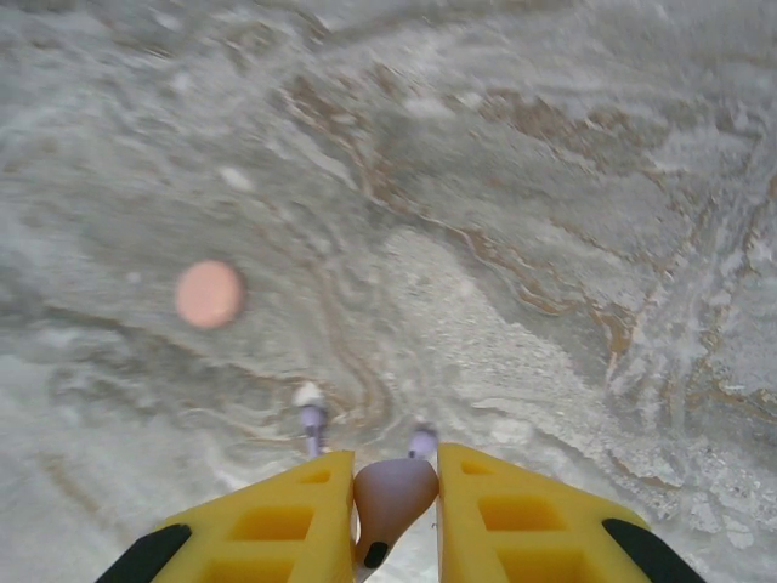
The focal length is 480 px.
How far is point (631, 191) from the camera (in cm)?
29.5
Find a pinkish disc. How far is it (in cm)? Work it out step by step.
Location: (209, 296)
Edge pixels: (176, 294), (243, 294)
Span in the image = 243 − 176 = 67 px
Actual span ≈ 4.9 cm
Distance from the camera = focal length × actual span / span in the image = 480 × 4.9 / 67 = 35.1 cm
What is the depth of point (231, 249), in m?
0.359
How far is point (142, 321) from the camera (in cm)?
36.6
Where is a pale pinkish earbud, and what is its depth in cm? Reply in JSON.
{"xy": [395, 491], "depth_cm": 8.4}
